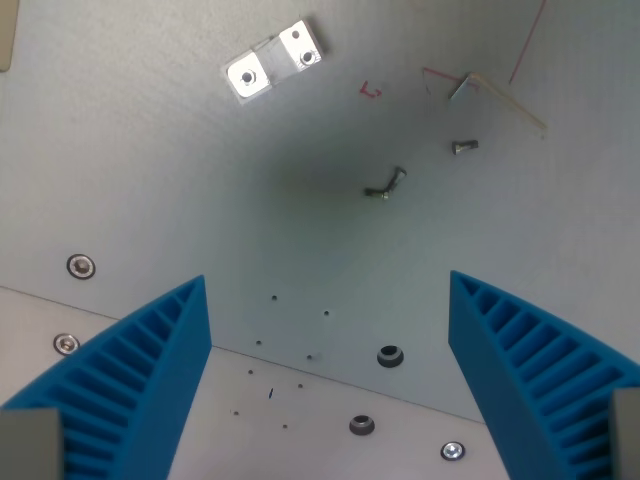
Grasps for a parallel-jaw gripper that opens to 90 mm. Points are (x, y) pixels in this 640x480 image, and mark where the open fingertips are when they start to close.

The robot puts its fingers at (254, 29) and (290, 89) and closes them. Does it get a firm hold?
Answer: Yes

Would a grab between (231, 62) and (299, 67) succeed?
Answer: No

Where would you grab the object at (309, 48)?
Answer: [[251, 21], [294, 96]]

